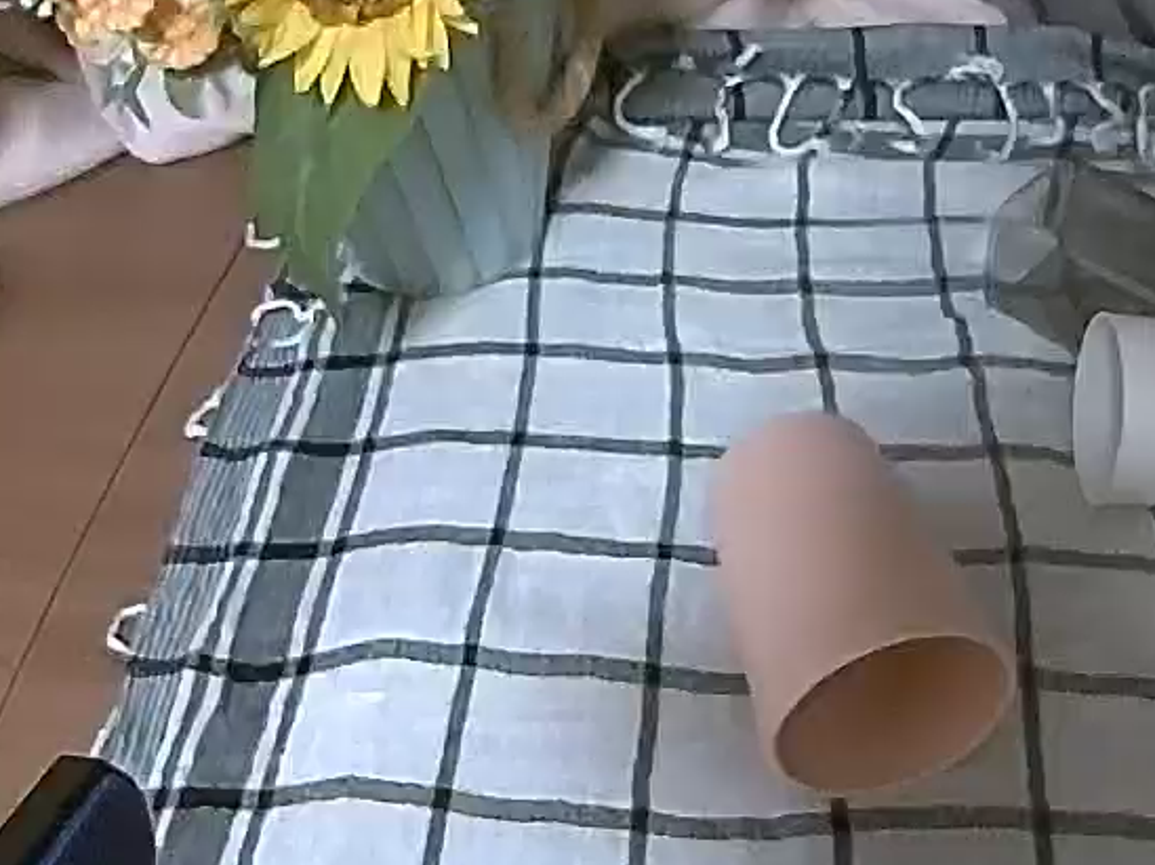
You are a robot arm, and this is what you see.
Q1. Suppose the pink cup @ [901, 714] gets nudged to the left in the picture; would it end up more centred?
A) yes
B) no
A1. A

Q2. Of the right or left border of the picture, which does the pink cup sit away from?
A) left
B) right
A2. A

